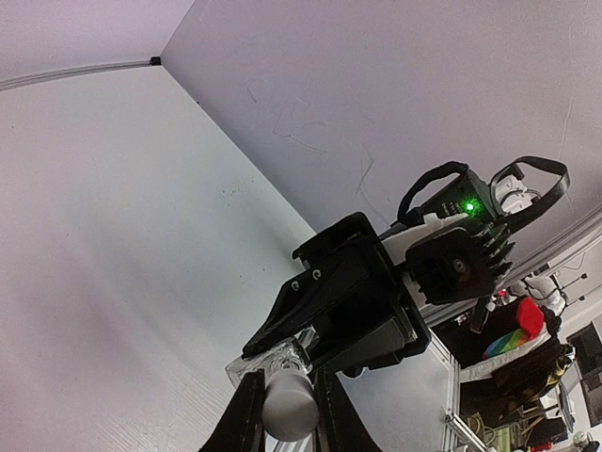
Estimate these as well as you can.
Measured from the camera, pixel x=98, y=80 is 56 centimeters away.
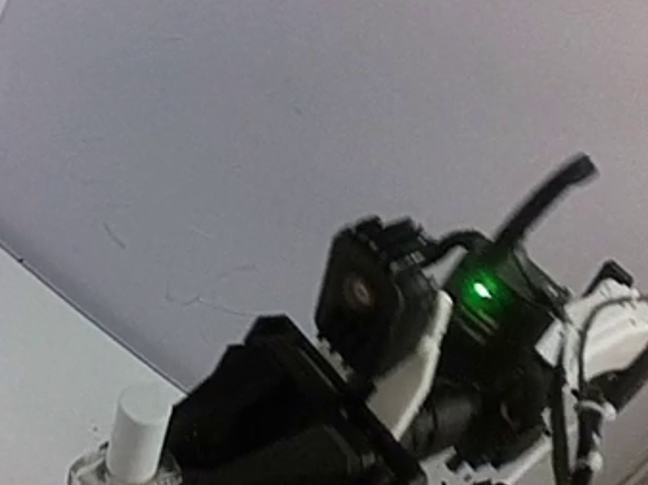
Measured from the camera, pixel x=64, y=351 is 75 centimeters away.
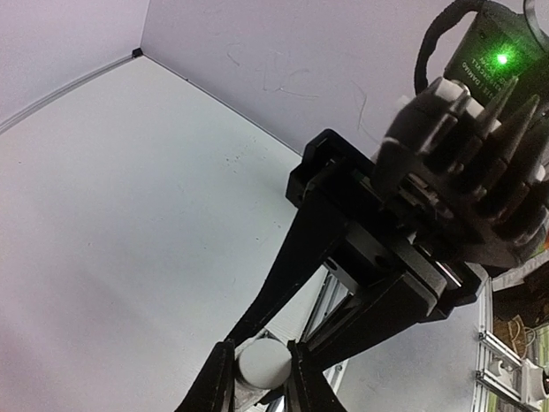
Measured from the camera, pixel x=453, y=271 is 11 centimeters away.
